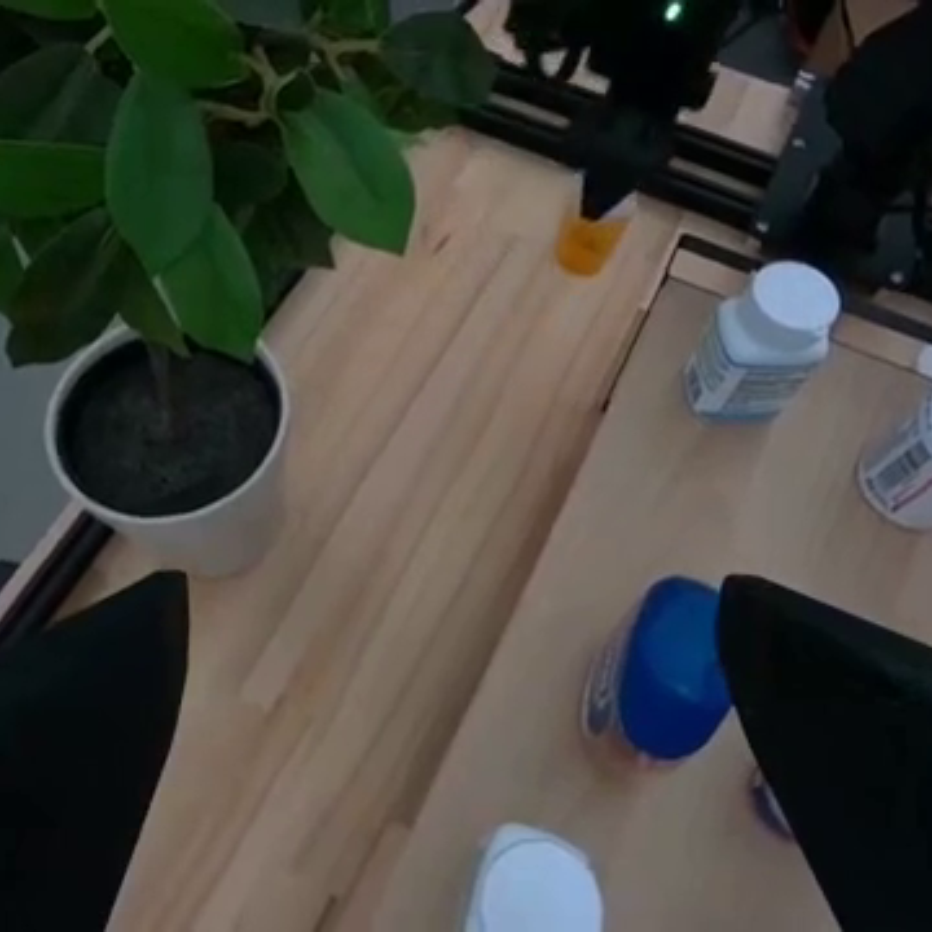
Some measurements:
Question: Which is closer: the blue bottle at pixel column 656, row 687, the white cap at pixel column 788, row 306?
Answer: The blue bottle

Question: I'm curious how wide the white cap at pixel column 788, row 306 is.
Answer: 0.040m

